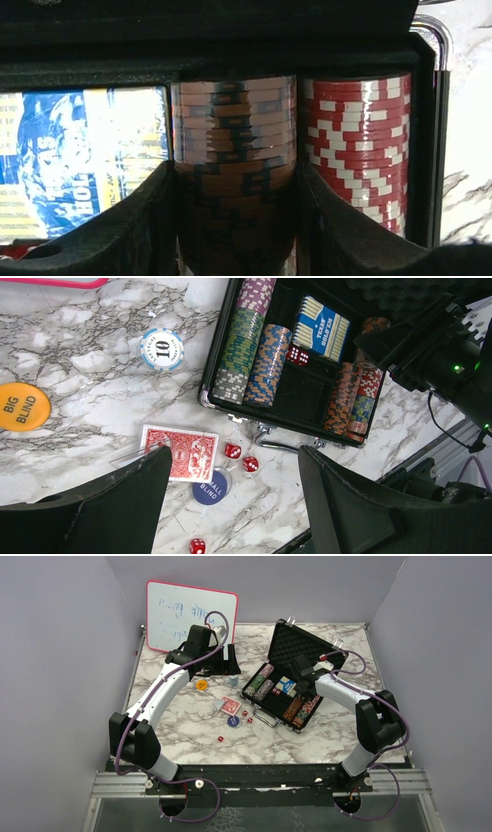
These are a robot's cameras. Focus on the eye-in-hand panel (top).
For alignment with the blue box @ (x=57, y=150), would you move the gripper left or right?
left
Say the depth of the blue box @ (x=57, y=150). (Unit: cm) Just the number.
16.8
